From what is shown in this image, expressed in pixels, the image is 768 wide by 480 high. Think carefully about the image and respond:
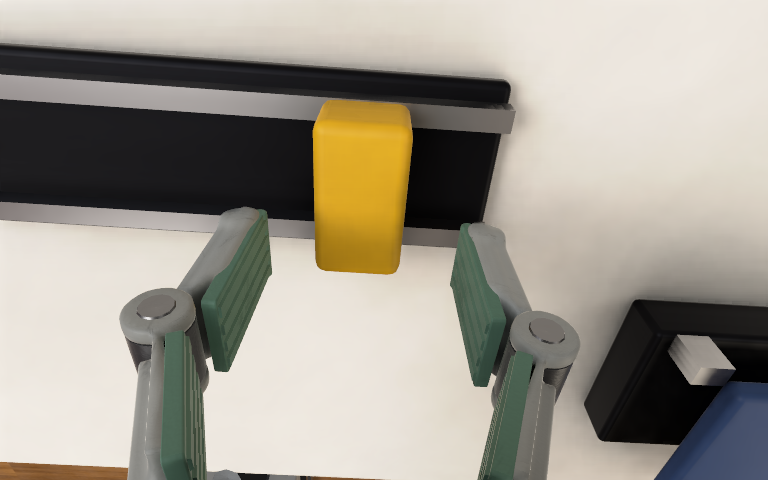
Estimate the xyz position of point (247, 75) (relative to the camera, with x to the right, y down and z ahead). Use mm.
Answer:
(-46, -56, 152)

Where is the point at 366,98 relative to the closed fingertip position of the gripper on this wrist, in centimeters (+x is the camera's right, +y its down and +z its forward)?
(0.1, -5.6, 1.4)

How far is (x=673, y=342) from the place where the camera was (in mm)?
194

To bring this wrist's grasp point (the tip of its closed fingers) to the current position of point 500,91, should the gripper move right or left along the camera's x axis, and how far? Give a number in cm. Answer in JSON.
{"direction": "right", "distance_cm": 4.7}

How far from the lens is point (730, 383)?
0.588 feet

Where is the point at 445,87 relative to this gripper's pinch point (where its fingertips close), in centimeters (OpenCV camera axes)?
(2.8, -6.1, 1.8)

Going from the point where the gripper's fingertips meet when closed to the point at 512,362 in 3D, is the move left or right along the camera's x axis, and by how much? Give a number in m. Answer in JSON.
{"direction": "right", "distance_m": 0.034}

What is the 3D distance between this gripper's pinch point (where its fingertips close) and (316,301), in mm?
88

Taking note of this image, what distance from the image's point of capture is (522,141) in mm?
172

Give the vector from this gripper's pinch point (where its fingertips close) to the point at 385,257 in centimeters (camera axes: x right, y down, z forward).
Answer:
(0.7, -0.3, 1.7)

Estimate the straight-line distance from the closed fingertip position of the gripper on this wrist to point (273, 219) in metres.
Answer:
0.054

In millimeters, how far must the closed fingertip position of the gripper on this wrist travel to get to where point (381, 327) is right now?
97

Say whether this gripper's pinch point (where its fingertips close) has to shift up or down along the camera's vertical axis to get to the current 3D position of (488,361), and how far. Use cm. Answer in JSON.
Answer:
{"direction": "down", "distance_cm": 2.1}

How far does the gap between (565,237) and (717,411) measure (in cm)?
9.2

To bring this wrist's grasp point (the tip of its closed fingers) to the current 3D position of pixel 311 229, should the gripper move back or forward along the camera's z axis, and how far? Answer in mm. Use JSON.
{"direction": "forward", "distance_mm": 40}

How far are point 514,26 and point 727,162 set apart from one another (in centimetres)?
10.3

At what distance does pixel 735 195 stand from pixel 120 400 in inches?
12.83

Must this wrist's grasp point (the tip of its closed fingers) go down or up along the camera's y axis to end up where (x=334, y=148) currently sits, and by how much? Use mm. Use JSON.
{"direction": "up", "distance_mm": 36}

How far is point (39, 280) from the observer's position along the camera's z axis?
0.211m

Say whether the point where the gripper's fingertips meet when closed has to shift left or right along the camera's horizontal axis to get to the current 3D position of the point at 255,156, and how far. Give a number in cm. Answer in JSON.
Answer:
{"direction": "left", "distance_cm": 4.1}
